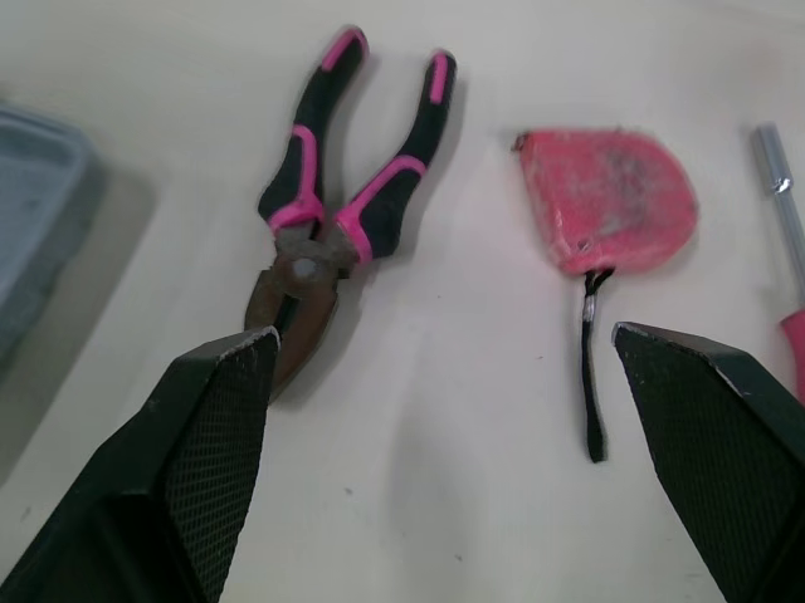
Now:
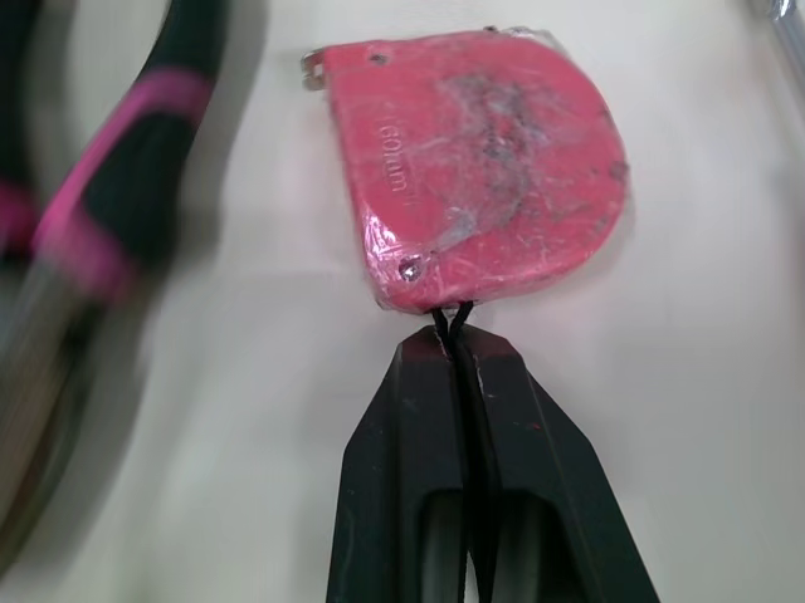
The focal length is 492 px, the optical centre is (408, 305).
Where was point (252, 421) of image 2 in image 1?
[424, 349]
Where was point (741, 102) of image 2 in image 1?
[746, 238]
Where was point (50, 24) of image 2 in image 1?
[349, 112]
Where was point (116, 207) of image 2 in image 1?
[381, 216]
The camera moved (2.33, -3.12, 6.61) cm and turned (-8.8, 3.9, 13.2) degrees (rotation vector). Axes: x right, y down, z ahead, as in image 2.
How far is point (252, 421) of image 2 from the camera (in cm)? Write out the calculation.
In image 1: (424, 349)
Lens distortion: small
Without the rotation = (424, 349) rotated by (8.8, -3.9, -13.2) degrees = (392, 273)
Shift in y = 273 - 421 = -148 px
Pixels from centre = 273 - 305 = -32 px
Depth = (focal length * move down - pixels from centre * move ahead) / shift = (492 * (-3.12) - (-32) * 6.61) / (-148) = (-1535.04 - (-211.52)) / (-148) = -1323.52 / (-148) = 8.9 cm
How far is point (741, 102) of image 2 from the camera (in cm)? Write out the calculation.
In image 1: (746, 238)
Lens distortion: small
Without the rotation = (746, 238) rotated by (8.8, -3.9, -13.2) degrees = (680, 91)
Shift in x = 680 - 741 = -61 px
Pixels from centre = 680 - 408 = 272 px
Depth = (focal length * move right - pixels from centre * move ahead) / shift = (492 * 2.33 - 272 * 6.61) / (-61) = (1146.36 - 1797.92) / (-61) = -651.56 / (-61) = 10.7 cm
